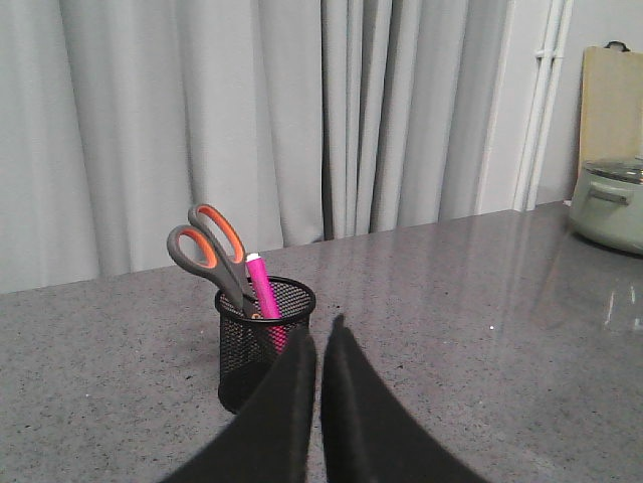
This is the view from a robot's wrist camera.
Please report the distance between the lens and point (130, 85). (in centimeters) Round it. 61 centimeters
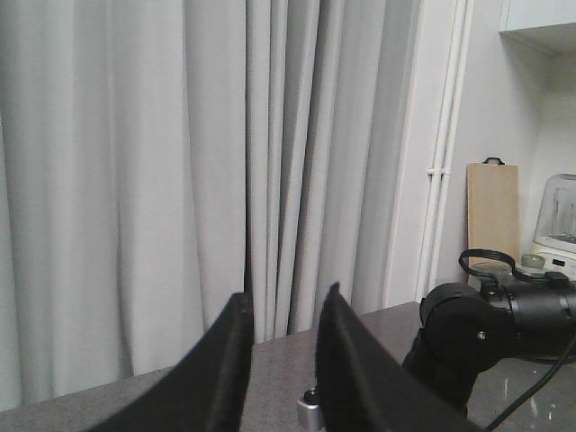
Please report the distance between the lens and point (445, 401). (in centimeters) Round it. 7 centimeters
